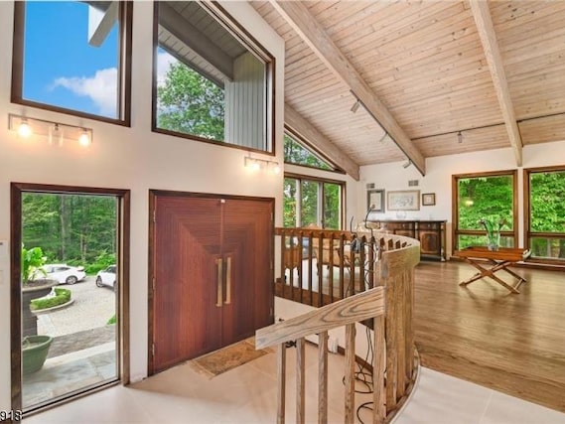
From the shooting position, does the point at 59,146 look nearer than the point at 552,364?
No

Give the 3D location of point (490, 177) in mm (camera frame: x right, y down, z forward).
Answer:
(4732, -792, 6752)

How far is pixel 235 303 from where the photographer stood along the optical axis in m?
4.17

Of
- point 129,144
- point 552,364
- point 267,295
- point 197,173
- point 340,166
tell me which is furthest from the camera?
point 340,166

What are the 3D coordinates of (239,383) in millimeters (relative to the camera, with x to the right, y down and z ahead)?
(-452, 1825, 3170)

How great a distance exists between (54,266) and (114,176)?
40.2 inches

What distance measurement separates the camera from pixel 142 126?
329cm

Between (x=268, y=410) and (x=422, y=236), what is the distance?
5687 mm

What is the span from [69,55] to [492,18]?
16.6ft

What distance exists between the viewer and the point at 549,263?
6015 millimetres

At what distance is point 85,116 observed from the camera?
2.90 m

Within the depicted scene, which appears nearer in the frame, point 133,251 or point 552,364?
point 552,364

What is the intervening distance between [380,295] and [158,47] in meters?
3.64

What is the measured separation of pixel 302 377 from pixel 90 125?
2.94m

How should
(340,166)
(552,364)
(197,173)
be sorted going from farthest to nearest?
(340,166)
(197,173)
(552,364)

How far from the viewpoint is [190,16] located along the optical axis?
3960mm

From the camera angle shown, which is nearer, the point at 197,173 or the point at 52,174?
the point at 52,174

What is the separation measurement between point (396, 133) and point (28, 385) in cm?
684

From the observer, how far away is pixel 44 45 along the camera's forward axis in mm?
2750

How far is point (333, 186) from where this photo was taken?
8.23m

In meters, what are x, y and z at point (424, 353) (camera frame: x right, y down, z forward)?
(1.19, 1.18, 2.49)

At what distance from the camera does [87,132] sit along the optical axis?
2.86 metres

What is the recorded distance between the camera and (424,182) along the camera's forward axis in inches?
300
